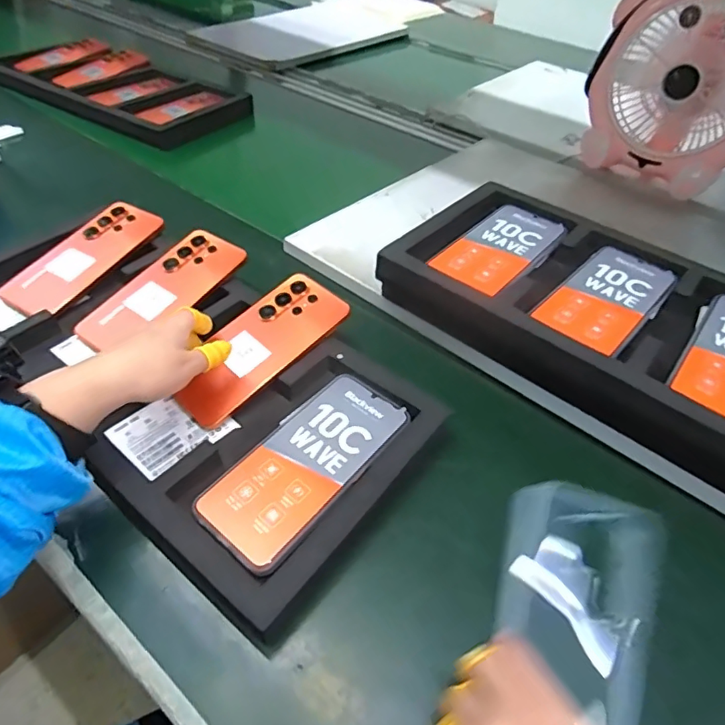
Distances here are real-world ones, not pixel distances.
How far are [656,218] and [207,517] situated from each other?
0.732 m

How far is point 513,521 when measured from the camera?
1.045ft

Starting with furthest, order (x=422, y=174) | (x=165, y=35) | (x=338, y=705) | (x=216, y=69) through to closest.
(x=165, y=35), (x=216, y=69), (x=422, y=174), (x=338, y=705)

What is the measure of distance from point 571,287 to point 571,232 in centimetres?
8.2

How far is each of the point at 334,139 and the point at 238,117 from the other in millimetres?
193

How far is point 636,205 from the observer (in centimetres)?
76.8

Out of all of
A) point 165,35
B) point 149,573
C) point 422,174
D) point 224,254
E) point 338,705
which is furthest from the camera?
point 165,35

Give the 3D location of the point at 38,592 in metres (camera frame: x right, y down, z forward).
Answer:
(-0.663, 0.471, 1.055)

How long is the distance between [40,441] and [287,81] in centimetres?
100.5

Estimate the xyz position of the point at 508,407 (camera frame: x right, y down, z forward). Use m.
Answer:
(0.137, 0.042, 0.484)

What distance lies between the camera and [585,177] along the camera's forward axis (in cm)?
80.1

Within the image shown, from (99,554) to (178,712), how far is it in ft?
0.410

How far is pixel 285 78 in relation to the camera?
3.571 feet

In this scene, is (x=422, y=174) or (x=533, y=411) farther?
(x=422, y=174)

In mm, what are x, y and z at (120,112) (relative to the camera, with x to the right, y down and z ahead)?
(-406, -419, 866)

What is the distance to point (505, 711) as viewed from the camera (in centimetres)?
24.4

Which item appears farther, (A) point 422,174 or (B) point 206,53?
(B) point 206,53

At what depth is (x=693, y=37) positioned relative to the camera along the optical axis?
70.3 cm

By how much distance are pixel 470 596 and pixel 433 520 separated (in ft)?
0.202

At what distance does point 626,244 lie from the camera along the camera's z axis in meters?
0.537

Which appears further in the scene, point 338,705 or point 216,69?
point 216,69

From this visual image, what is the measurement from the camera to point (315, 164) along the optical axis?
102.0 centimetres

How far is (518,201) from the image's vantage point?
23.02 inches
